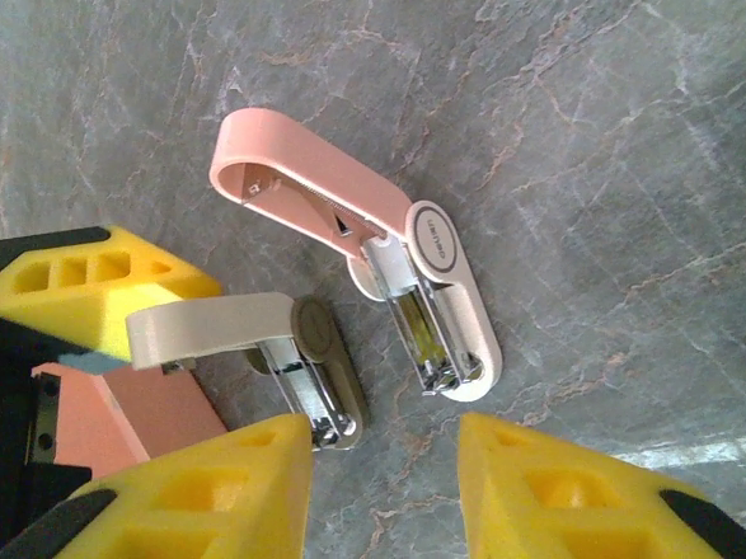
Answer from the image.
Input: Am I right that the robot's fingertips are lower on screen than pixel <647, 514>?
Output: no
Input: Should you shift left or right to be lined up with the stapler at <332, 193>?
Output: left
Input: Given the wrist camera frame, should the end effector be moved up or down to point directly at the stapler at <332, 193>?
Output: up
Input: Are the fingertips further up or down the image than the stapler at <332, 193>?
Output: down
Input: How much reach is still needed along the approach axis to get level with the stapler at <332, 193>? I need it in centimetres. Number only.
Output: 5.0
